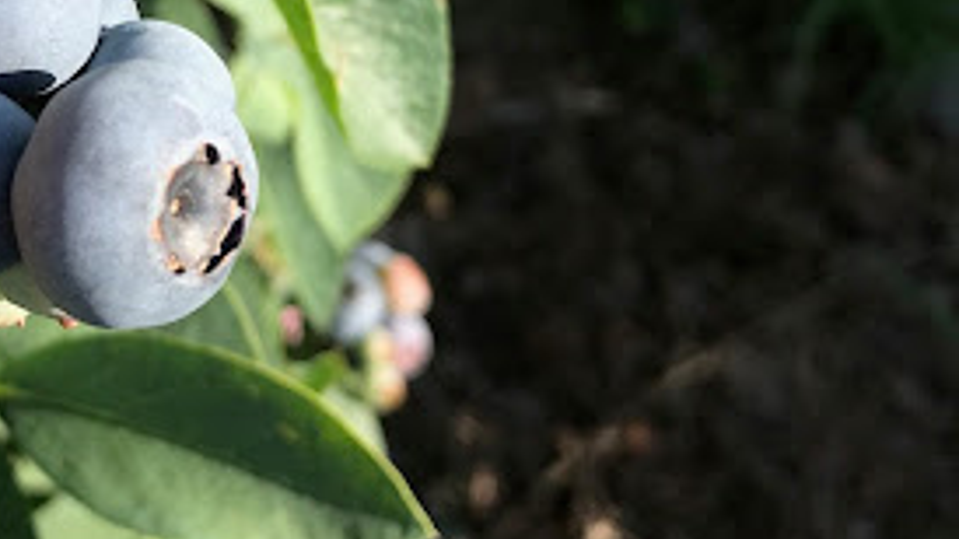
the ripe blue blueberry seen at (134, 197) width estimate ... 1.6 centimeters
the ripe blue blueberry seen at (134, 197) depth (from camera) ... 17.3 centimeters
